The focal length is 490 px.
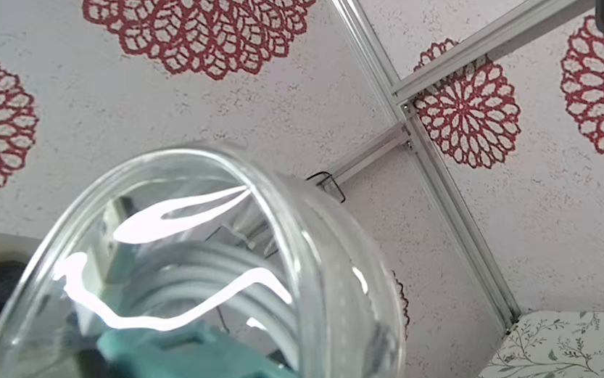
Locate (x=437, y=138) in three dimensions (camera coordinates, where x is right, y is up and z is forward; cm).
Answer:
(24.1, 8.4, 82.0)

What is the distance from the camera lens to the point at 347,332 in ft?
0.318

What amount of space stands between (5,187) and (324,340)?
0.615 meters

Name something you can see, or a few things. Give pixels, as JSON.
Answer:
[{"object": "coiled white cable", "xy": [213, 278]}]

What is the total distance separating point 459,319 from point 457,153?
0.892ft

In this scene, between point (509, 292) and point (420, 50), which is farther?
point (509, 292)

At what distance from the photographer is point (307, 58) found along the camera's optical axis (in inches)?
31.31

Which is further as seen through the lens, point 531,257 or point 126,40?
point 531,257

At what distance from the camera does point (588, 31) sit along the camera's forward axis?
1.732ft

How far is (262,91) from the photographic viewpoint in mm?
756

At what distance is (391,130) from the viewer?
2.640 ft

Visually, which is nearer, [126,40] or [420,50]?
[126,40]

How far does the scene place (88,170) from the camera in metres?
0.648

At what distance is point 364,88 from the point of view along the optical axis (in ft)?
2.727

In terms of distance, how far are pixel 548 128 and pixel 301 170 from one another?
1.217 feet

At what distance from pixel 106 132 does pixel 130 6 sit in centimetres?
16.8

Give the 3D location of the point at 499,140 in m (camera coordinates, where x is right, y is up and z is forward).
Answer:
(0.309, 0.071, 0.710)

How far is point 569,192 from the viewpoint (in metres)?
0.653
